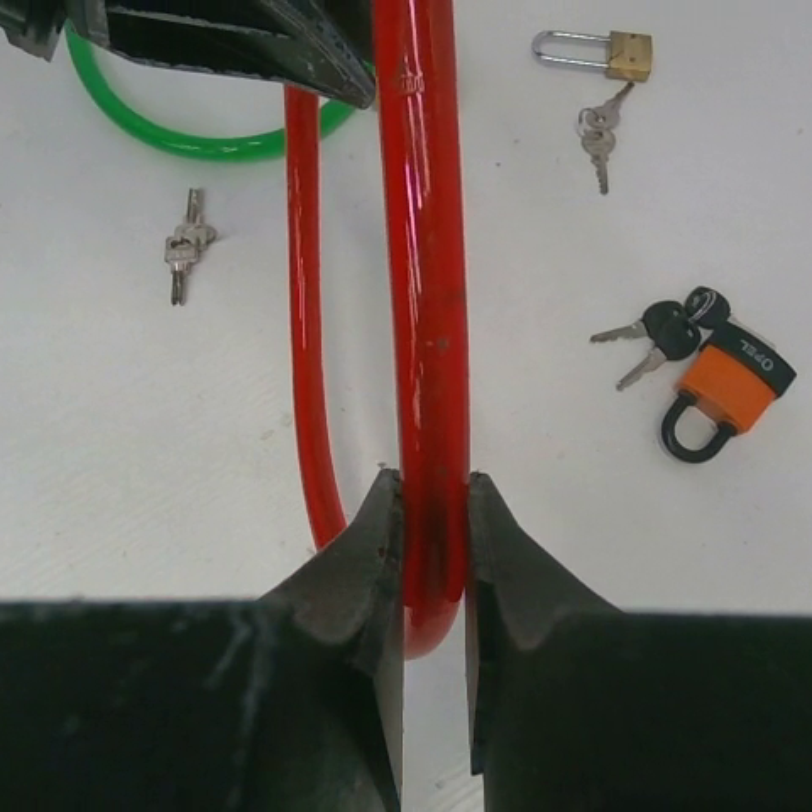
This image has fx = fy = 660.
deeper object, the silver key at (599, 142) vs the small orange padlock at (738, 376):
The silver key.
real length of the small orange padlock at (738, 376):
7.3cm.
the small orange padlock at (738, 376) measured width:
4.1cm.
